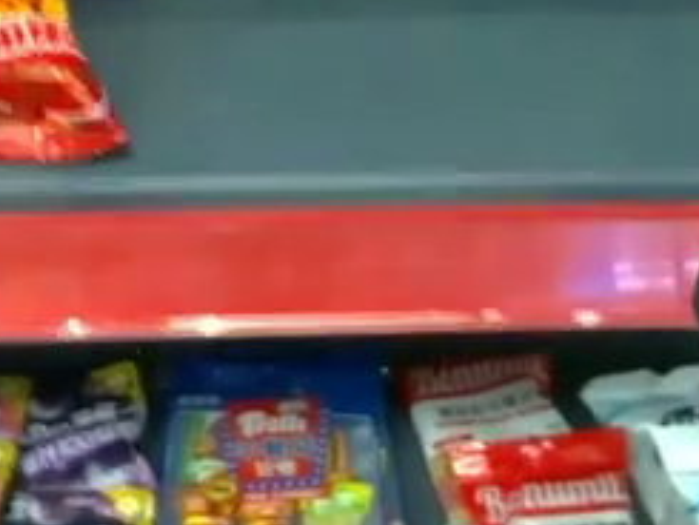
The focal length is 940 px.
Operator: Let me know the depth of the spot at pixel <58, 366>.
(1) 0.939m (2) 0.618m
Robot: (2)
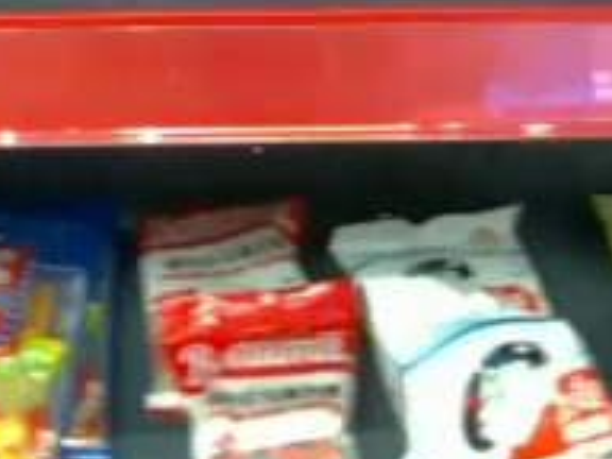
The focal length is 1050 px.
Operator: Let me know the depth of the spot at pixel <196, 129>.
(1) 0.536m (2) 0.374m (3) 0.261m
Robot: (3)
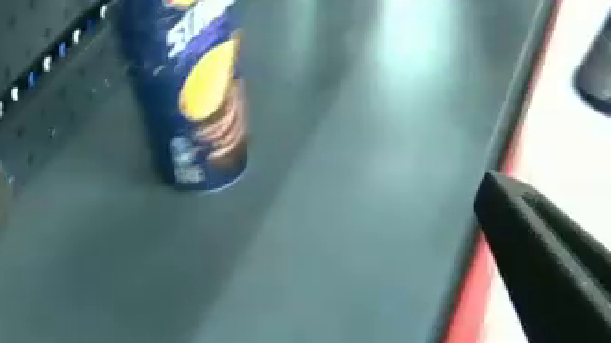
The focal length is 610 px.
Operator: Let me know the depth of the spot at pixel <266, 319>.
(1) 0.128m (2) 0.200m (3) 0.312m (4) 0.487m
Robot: (3)
